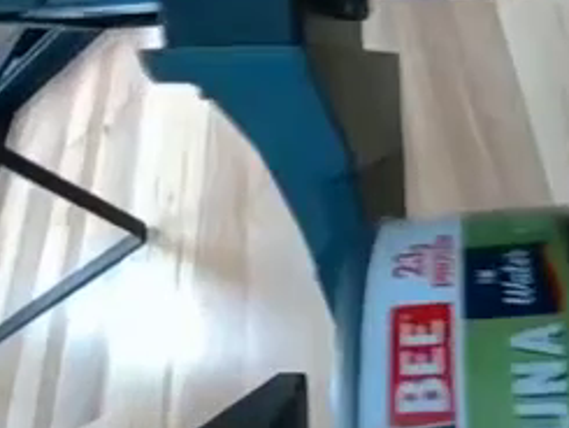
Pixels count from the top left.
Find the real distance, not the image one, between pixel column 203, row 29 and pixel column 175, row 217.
Approx. 269 millimetres
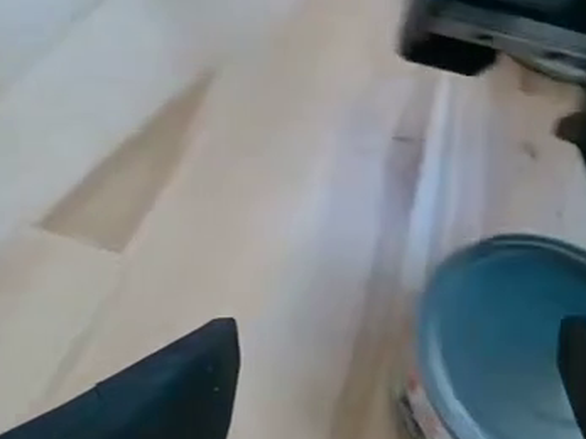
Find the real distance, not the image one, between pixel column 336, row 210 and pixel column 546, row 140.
Approx. 123 millimetres
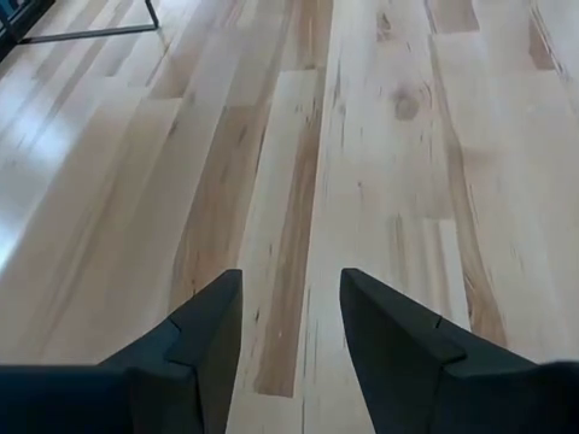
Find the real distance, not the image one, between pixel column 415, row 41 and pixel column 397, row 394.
Approx. 360 millimetres
